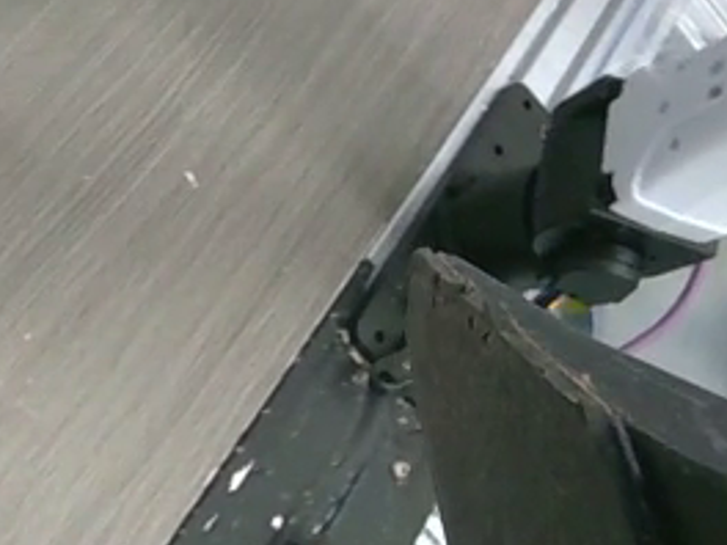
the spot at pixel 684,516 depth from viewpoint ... 0.078 m.
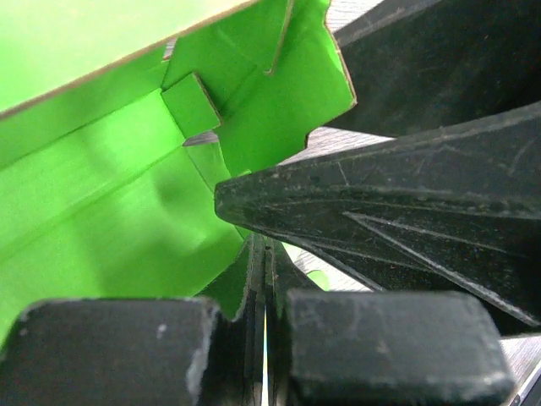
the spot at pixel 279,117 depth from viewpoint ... 0.101 m.
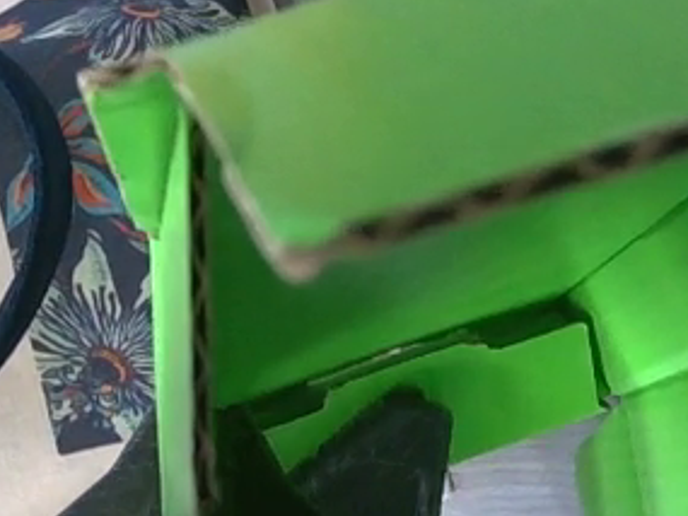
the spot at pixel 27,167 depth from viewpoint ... 0.314 m.
